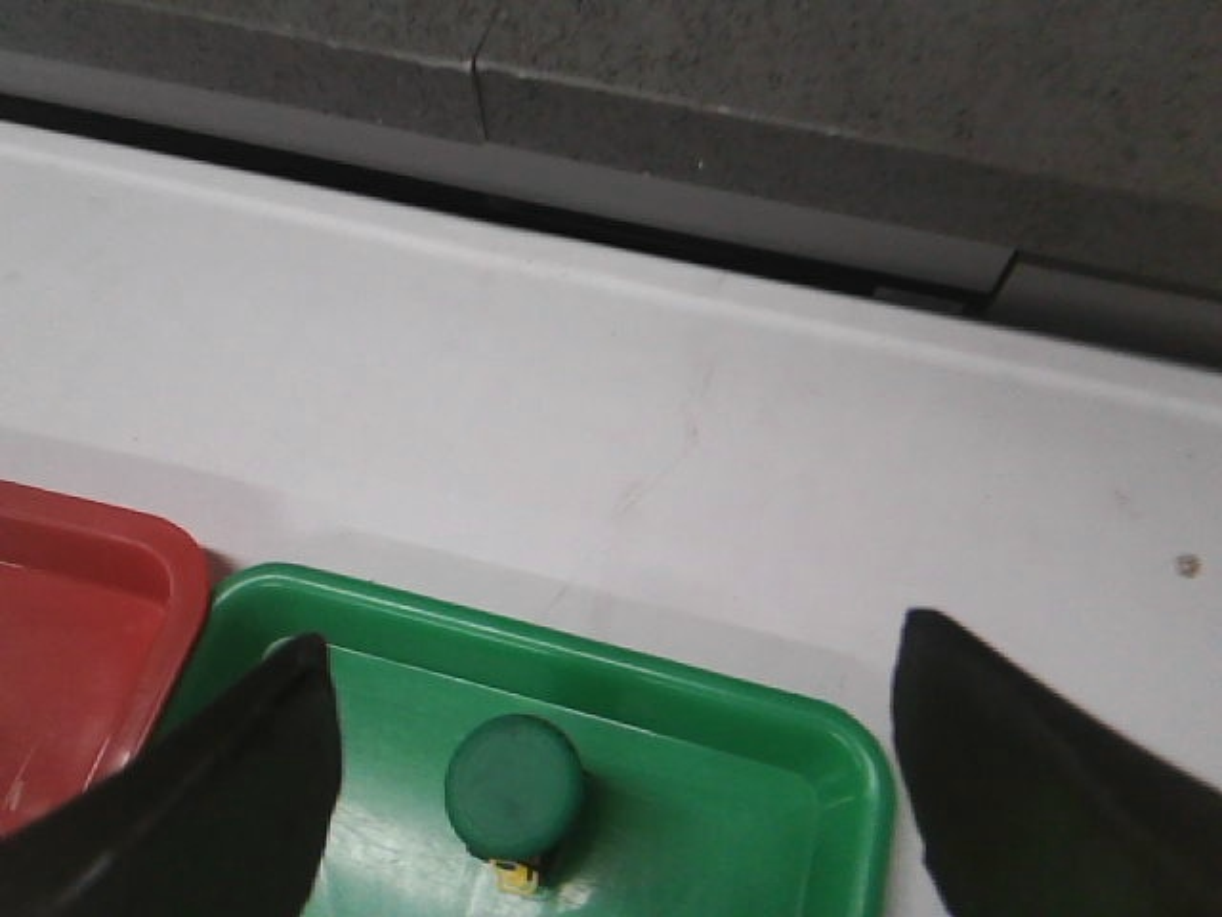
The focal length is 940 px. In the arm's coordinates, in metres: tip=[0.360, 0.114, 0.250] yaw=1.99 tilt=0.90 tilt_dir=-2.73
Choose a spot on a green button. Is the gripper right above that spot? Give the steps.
Green button: pixel (516, 782)
Going straight down, the gripper lands at: (631, 892)
Offset right in the picture ~ -0.031 m
Offset up in the picture ~ 0.021 m
Picture right, in the arm's axes = (cos(yaw), sin(yaw)) = (cos(1.99), sin(1.99)) = (-0.407, 0.913)
Picture up, in the arm's axes = (-sin(yaw), cos(yaw)) = (-0.913, -0.407)
Move = offset right * picture right + offset up * picture up = -0.031 * (-0.407, 0.913) + 0.021 * (-0.913, -0.407) = (-0.007, -0.037) m
Target = tip + move = (0.360, 0.114) + (-0.007, -0.037) = (0.353, 0.077) m
Distance to move = sqrt((-0.007)**2 + (-0.037)**2) = 0.038 m
Lined up (within 0.02 m)? 0.038 >= 0.02, so no
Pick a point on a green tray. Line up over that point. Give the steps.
Green tray: pixel (739, 801)
Going straight down, the gripper lands at: (631, 892)
Offset right in the picture ~ 0.039 m
Offset up in the picture ~ 0.028 m
Picture right, in the arm's axes = (cos(yaw), sin(yaw)) = (cos(1.99), sin(1.99)) = (-0.407, 0.913)
Picture up, in the arm's axes = (-sin(yaw), cos(yaw)) = (-0.913, -0.407)
Move = offset right * picture right + offset up * picture up = 0.039 * (-0.407, 0.913) + 0.028 * (-0.913, -0.407) = (-0.041, 0.024) m
Target = tip + move = (0.360, 0.114) + (-0.041, 0.024) = (0.319, 0.138) m
Distance to move = sqrt((-0.041)**2 + 0.024**2) = 0.048 m
Lined up before moving (within 0.02 m)? 0.048 >= 0.02, so no
